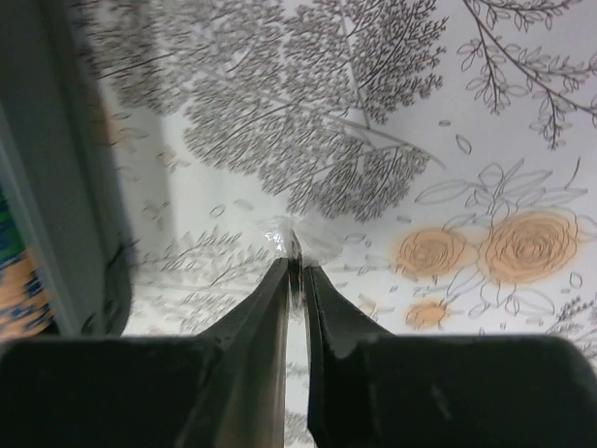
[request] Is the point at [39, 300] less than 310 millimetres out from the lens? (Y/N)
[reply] Y.
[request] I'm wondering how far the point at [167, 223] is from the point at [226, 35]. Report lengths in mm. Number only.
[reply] 83
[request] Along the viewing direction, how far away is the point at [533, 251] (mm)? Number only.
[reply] 161
